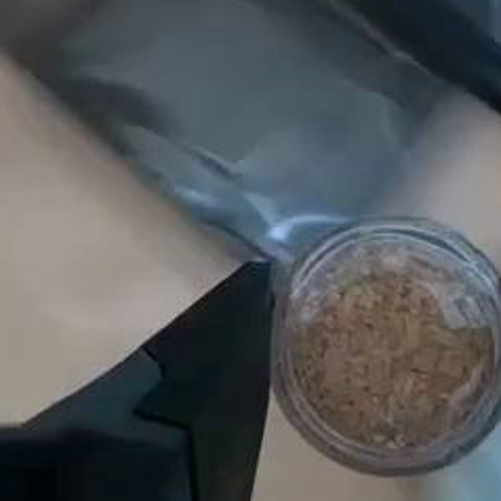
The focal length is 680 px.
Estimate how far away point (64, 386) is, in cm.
28.1
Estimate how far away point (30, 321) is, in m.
0.288
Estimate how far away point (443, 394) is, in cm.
9.6
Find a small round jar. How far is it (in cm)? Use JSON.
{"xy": [394, 339], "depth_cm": 9.6}
